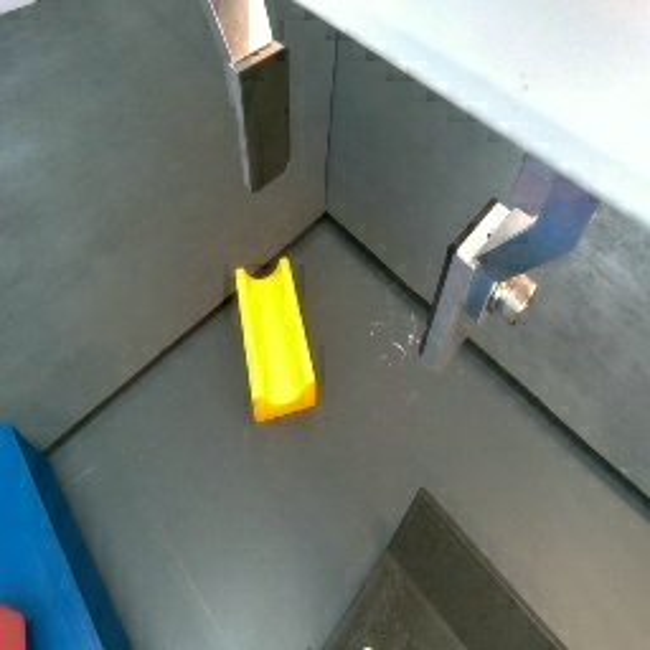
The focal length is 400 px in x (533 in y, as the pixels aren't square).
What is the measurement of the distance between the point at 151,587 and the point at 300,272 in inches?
8.99

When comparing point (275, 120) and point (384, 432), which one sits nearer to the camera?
point (275, 120)

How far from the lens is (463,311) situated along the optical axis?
0.373ft

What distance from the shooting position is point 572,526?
274 millimetres

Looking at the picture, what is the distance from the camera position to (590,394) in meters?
0.292

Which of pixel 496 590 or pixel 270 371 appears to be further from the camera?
pixel 270 371

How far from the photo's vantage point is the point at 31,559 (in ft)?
0.706

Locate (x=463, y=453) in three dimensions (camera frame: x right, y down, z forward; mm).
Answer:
(110, 71, 300)

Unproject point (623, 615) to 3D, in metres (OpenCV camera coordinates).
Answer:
(0.193, 0.136, 0.250)

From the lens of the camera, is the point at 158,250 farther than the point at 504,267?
Yes

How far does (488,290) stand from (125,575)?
0.263 m

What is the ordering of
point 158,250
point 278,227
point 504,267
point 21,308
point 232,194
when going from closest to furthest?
point 504,267 < point 21,308 < point 158,250 < point 232,194 < point 278,227

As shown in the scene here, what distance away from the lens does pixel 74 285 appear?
29.5cm

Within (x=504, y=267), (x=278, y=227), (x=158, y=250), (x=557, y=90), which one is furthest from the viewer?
(x=278, y=227)

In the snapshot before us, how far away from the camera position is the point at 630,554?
0.874ft

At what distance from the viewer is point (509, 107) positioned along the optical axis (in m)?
0.070

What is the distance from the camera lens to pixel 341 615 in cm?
24.9

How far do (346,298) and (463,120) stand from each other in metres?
0.154

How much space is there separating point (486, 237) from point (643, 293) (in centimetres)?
25.3

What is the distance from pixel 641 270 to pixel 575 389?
0.252 ft

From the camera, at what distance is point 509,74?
68 millimetres

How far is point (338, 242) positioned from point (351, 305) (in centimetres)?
6.3

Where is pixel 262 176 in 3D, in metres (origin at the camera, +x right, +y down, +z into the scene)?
(-0.022, -0.047, 0.163)
